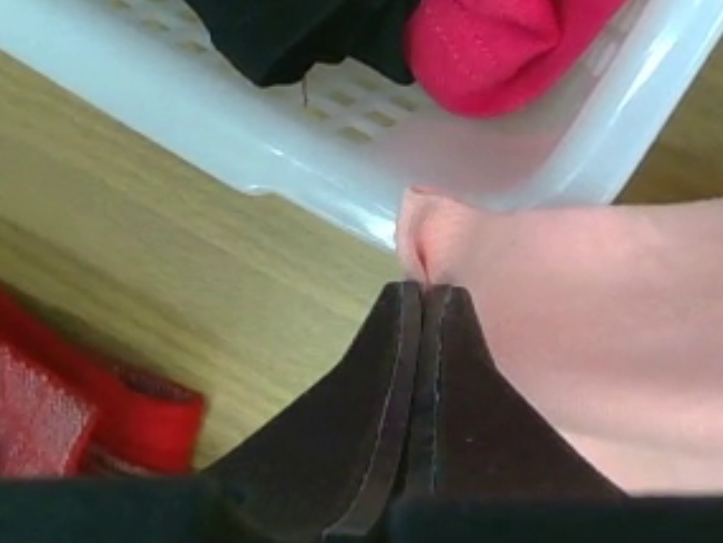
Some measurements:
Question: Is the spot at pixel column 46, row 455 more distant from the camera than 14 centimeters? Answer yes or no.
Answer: yes

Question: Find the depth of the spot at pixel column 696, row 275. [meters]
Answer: The camera sees the spot at pixel column 696, row 275 at a depth of 0.256 meters.

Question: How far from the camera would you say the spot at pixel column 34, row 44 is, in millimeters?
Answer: From the viewpoint of this photo, the spot at pixel column 34, row 44 is 214 millimeters away.

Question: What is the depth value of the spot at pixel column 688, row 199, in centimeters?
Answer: The estimated depth of the spot at pixel column 688, row 199 from the camera is 27.9 centimeters.

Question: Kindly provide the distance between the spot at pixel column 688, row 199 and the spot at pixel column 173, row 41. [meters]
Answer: The straight-line distance between the spot at pixel column 688, row 199 and the spot at pixel column 173, row 41 is 0.151 meters.

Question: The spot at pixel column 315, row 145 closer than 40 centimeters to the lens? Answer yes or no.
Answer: yes

